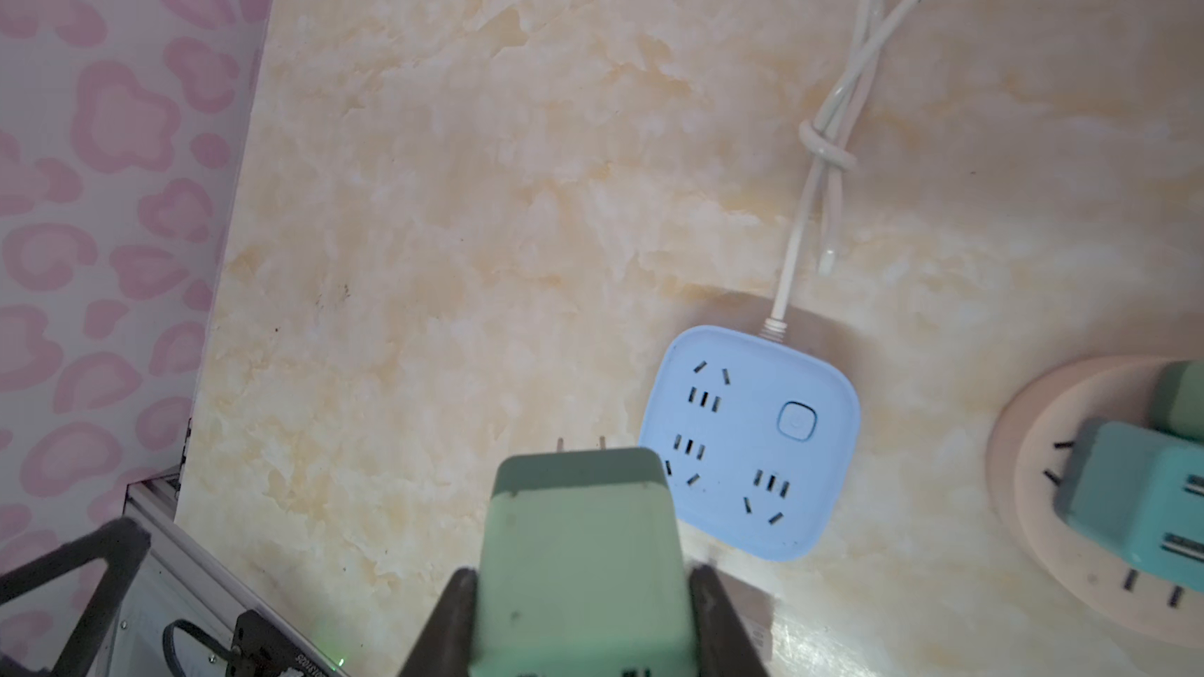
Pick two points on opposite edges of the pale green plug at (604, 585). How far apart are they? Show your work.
Physical size ≈ 3.7 cm
Edge pixels: (477, 595), (686, 579)
Size in the image = √((686 − 477)² + (595 − 579)²) = 210 px
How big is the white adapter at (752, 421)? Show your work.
Physical size ≈ 9.6 cm
Edge pixels: (709, 533), (782, 345)
Size in the image = √((782 − 709)² + (533 − 345)²) = 202 px
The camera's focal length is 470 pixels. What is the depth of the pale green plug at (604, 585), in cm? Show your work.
Distance = focal length × physical size / size in the image = 470 × 3.7 / 210 = 8.3 cm
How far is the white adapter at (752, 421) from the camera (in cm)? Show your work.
Distance = focal length × physical size / size in the image = 470 × 9.6 / 202 = 22.3 cm
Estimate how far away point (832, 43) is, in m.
0.249
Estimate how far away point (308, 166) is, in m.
0.409
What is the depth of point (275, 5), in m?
0.428
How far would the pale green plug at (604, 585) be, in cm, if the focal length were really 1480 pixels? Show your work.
Distance = focal length × physical size / size in the image = 1480 × 3.7 / 210 = 26.1 cm
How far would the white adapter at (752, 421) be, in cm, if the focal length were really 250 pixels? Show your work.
Distance = focal length × physical size / size in the image = 250 × 9.6 / 202 = 11.9 cm
